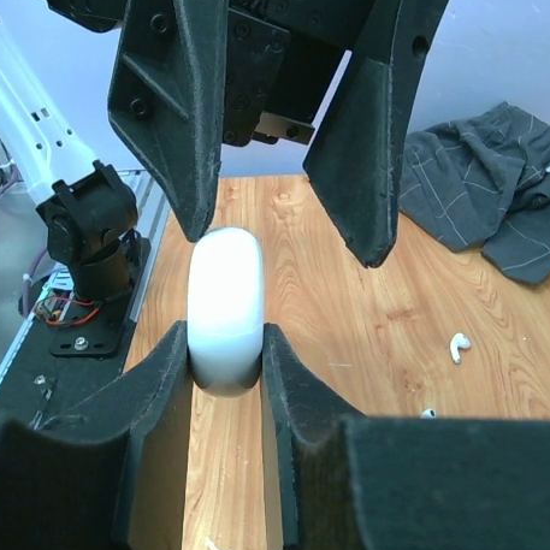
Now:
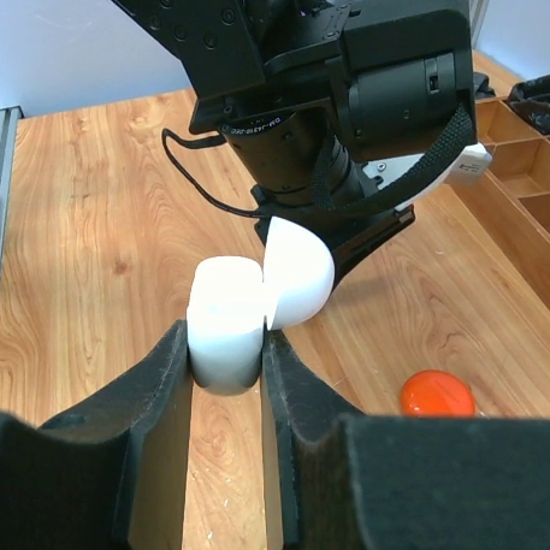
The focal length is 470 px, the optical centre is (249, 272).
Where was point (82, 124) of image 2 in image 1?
[232, 192]
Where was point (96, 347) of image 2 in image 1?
[207, 406]
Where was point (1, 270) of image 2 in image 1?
[140, 314]
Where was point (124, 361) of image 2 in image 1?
[228, 426]
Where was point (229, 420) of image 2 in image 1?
hidden
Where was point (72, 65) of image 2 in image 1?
hidden
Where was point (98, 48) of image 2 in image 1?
hidden
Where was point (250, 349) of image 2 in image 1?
moved
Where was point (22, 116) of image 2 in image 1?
hidden
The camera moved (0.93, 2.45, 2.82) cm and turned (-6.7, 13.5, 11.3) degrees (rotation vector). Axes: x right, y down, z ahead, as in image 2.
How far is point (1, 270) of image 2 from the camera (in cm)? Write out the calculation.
In image 1: (140, 314)
Lens distortion: small
Corrected for the turn = (140, 314) rotated by (6.7, -13.5, -11.3) degrees = (22, 294)
Disparity in y = 294 - 270 = 24 px
Pixels from centre = 294 - 272 = 22 px
Depth = (focal length * move down - pixels from centre * move ahead) / disparity = (470 * 2.45 - 22 * 2.82) / 24 = (1151.5 - 62.04) / 24 = 1089.46 / 24 = 45.4 cm
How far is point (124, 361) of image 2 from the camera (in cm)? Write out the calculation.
In image 1: (228, 426)
Lens distortion: small
Corrected for the turn = (228, 426) rotated by (6.7, -13.5, -11.3) degrees = (143, 383)
Disparity in y = 383 - 361 = 22 px
Pixels from centre = 383 - 272 = 111 px
Depth = (focal length * move down - pixels from centre * move ahead) / disparity = (470 * 2.45 - 111 * 2.82) / 22 = (1151.5 - 313.02) / 22 = 838.48 / 22 = 38.1 cm
